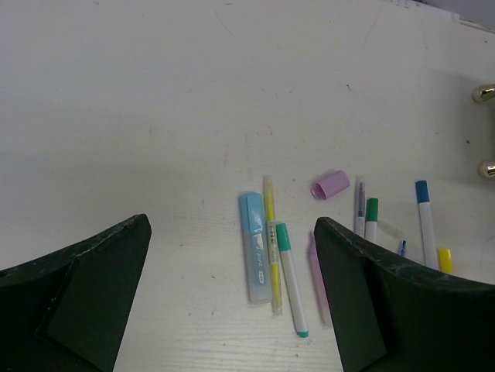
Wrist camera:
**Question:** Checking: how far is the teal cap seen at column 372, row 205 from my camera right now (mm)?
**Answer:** Depth: 379 mm.

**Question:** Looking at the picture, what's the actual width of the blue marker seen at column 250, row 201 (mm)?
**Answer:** 25 mm, roughly.

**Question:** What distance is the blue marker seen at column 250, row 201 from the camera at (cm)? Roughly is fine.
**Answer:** Approximately 34 cm.

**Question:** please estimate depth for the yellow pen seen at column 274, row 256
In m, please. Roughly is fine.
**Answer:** The yellow pen seen at column 274, row 256 sits about 0.33 m away.

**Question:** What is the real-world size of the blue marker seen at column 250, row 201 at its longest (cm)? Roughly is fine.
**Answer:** About 12 cm, I think.

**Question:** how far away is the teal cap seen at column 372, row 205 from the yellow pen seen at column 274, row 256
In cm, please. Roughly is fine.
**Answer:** That's roughly 15 cm.

